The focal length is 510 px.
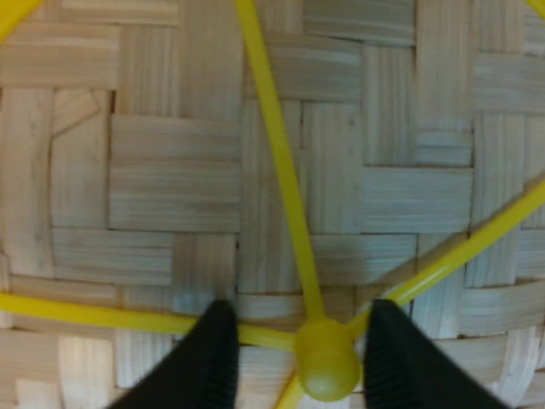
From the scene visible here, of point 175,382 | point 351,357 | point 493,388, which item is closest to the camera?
point 175,382

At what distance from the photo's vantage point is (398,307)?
0.11 metres

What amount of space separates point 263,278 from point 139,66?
0.176 ft

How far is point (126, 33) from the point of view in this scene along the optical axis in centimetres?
11.1

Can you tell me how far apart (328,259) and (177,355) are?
0.04m

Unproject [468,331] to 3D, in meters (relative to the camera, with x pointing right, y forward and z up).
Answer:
(0.049, 0.126, -0.032)

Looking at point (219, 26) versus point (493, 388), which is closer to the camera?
point (219, 26)

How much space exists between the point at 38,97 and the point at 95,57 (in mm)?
15

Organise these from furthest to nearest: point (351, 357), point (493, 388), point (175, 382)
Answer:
point (493, 388) → point (351, 357) → point (175, 382)

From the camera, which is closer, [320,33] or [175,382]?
[175,382]

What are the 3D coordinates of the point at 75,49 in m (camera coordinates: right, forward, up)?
(-0.042, 0.111, 0.033)

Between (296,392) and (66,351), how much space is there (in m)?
0.05

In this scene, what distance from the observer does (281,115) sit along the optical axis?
114 millimetres

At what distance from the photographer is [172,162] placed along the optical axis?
0.369 ft

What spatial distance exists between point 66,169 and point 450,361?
0.284ft

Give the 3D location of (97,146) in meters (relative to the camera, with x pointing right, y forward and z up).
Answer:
(-0.038, 0.112, 0.012)

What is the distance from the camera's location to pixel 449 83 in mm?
117

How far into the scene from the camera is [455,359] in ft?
0.41

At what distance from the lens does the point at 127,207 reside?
0.11 metres

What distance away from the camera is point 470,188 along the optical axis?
0.12 m

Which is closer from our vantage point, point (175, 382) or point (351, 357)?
point (175, 382)

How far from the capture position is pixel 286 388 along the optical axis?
0.407ft

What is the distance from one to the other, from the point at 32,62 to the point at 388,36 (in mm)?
77
